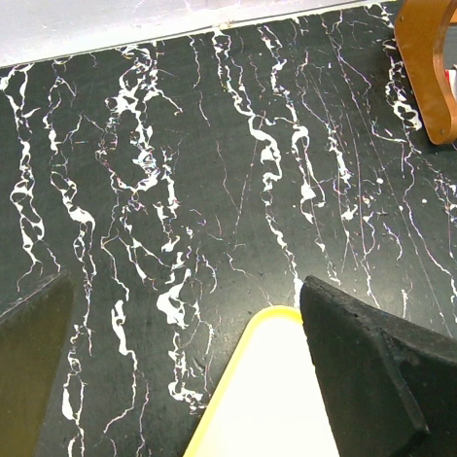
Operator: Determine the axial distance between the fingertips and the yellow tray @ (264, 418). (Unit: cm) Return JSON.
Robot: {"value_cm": 1.0}
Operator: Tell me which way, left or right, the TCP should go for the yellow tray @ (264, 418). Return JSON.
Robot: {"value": "right"}
